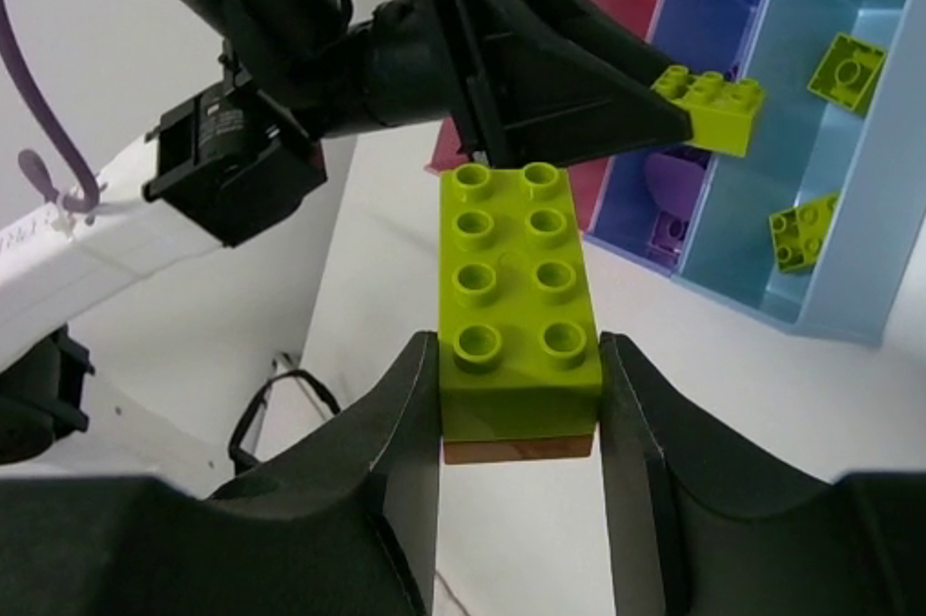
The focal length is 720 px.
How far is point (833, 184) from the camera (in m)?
0.370
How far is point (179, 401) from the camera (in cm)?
98.4
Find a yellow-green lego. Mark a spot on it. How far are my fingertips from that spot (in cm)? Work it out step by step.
Where the fingertips would meet: pixel (524, 348), depth ≈ 14.9 cm
Yellow-green lego: pixel (518, 336), depth ≈ 13.8 cm
Ahead = object depth - fingertip depth = 13.8 - 14.9 = -1.1 cm
Right of the fingertips ≈ -0.1 cm
Down from the fingertips ≈ -0.4 cm
Total distance = sqrt(ahead^2 + right^2 + down^2) = sqrt((-1.1)^2 + (-0.1)^2 + (-0.4)^2) = 1.2 cm
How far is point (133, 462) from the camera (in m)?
0.540
